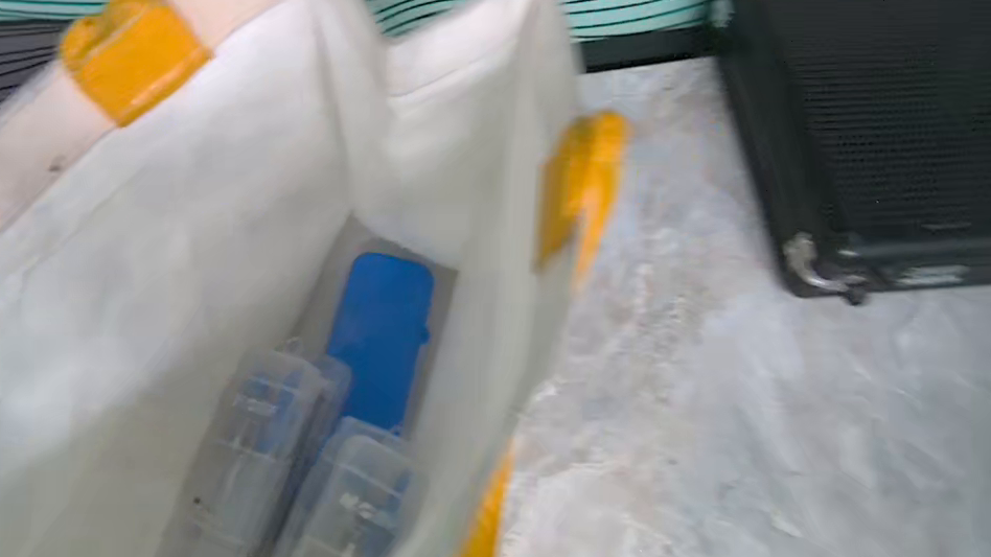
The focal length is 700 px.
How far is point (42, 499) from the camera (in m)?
0.261
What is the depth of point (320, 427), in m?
0.315
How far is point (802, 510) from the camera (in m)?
0.371
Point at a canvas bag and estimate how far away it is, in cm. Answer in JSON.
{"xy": [41, 322], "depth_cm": 24.6}
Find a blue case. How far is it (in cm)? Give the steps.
Position in the image: (389, 292)
Edges: (332, 327), (420, 351)
Apparent size = √((420 - 332)² + (351 - 327)²) = 91 px
True size ≈ 4.9 cm
Distance from the camera = focal length · true size / apparent size = 700 · 4.9 / 91 = 37.7 cm
